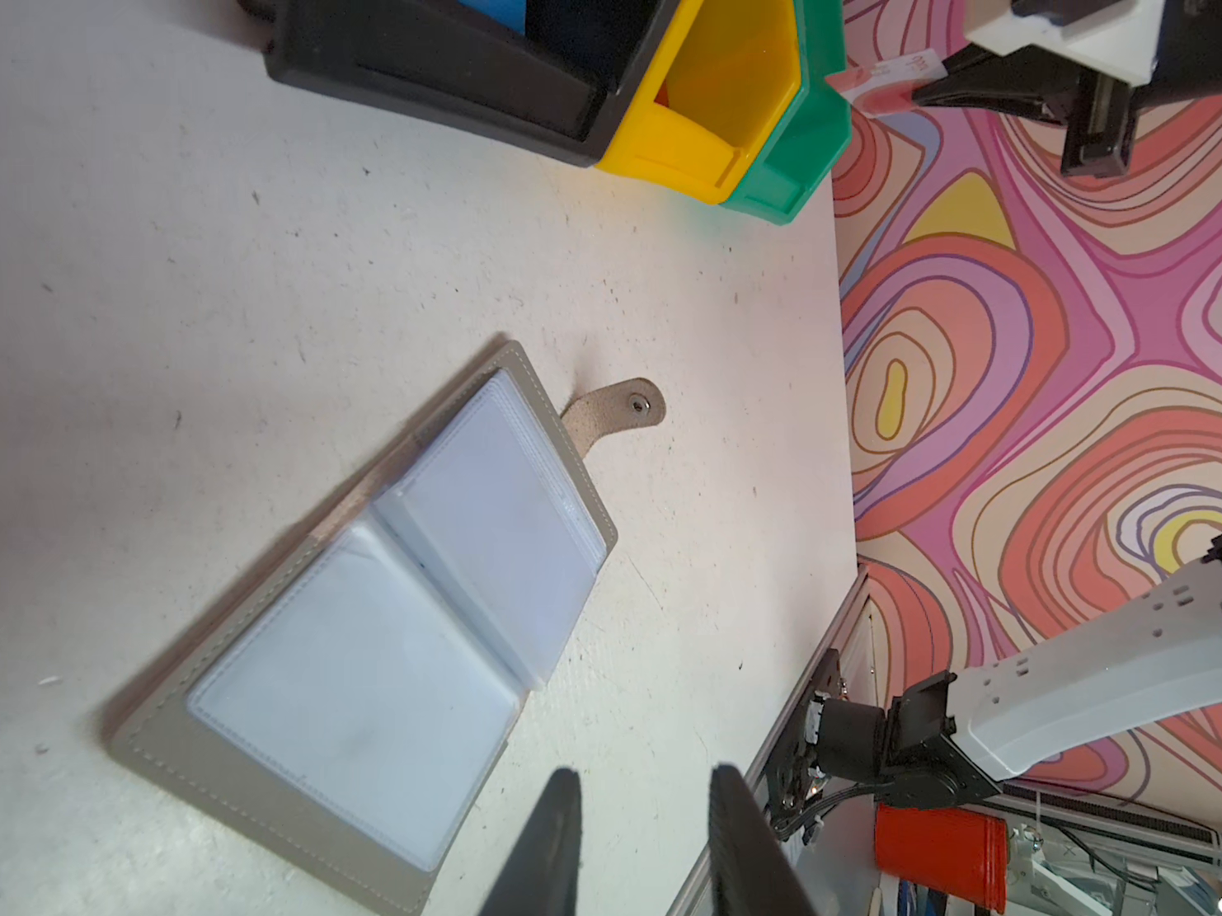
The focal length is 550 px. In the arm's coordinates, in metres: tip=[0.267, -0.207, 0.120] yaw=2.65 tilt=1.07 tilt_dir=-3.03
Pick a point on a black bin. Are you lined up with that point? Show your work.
Black bin: at (538, 91)
Spot straight below the gripper: (318, 700)
Gap right in the picture ≈ 0.045 m
Gap up in the picture ≈ 0.176 m
Picture right, in the arm's axes = (cos(yaw), sin(yaw)) = (cos(2.65), sin(2.65)) = (-0.882, 0.472)
Picture up, in the arm's axes = (-sin(yaw), cos(yaw)) = (-0.472, -0.882)
Move = gap right × picture right + gap up × picture up = 0.045 × (-0.882, 0.472) + 0.176 × (-0.472, -0.882) = (-0.123, -0.134) m
Target = tip + move = (0.267, -0.207) + (-0.123, -0.134) = (0.144, -0.341) m
Distance to move = √((-0.123)² + (-0.134)²) = 0.182 m
Lined up (within 0.02 m)? 0.182 ≥ 0.02, so no
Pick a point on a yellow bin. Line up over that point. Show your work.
Yellow bin: at (726, 59)
Spot straight below the gripper: (318, 700)
Gap right in the picture ≈ 0.173 m
Gap up in the picture ≈ 0.270 m
Picture right, in the arm's axes = (cos(yaw), sin(yaw)) = (cos(2.65), sin(2.65)) = (-0.882, 0.472)
Picture up, in the arm's axes = (-sin(yaw), cos(yaw)) = (-0.472, -0.882)
Move = gap right × picture right + gap up × picture up = 0.173 × (-0.882, 0.472) + 0.270 × (-0.472, -0.882) = (-0.280, -0.156) m
Target = tip + move = (0.267, -0.207) + (-0.280, -0.156) = (-0.013, -0.363) m
Distance to move = √((-0.280)² + (-0.156)²) = 0.321 m
Lined up already (within 0.02 m)? 0.321 ≥ 0.02, so no
